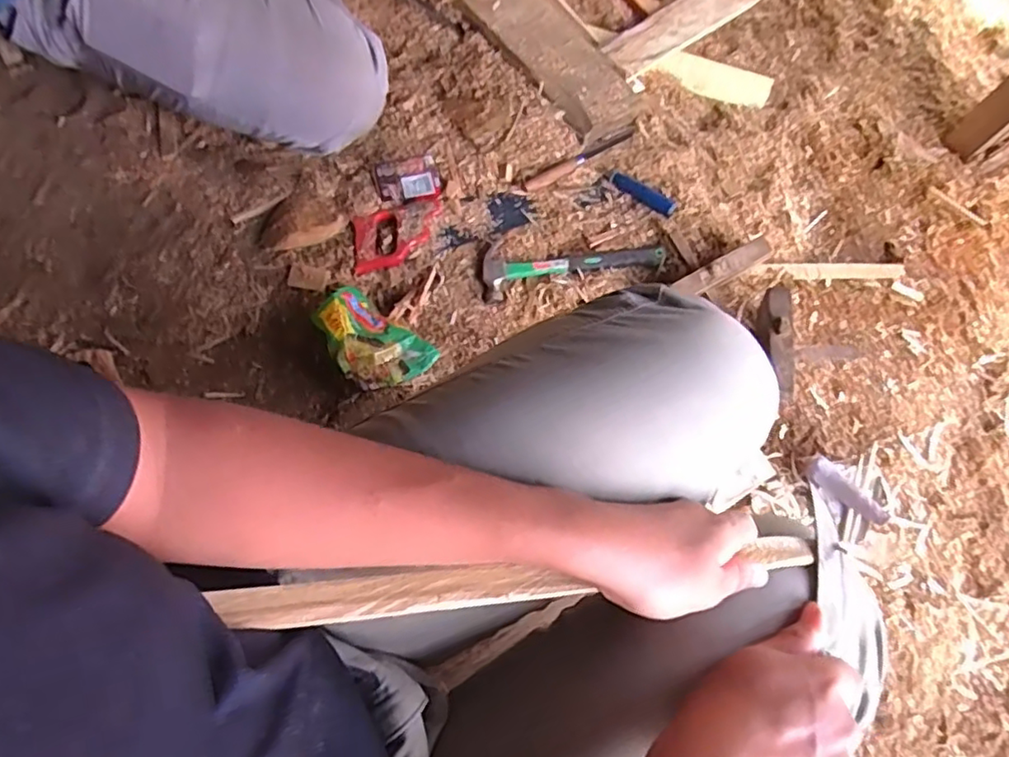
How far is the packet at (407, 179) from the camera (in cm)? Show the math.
Edge pixels: (375, 186), (439, 173)
Real size: about 9.7 cm
Apparent size = sqrt((439 - 375)^2 + (186 - 173)^2) = 65 px
Focal length: about 620 px
Depth = focal length * real size / apparent size = 620 * 9.7 / 65 = 92.5 cm
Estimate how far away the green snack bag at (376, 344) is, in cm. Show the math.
Edge pixels: (321, 302), (419, 376)
Real size: about 16.0 cm
Apparent size = sqrt((419 - 321)^2 + (376 - 302)^2) = 123 px
Depth = focal length * real size / apparent size = 620 * 16.0 / 123 = 80.7 cm
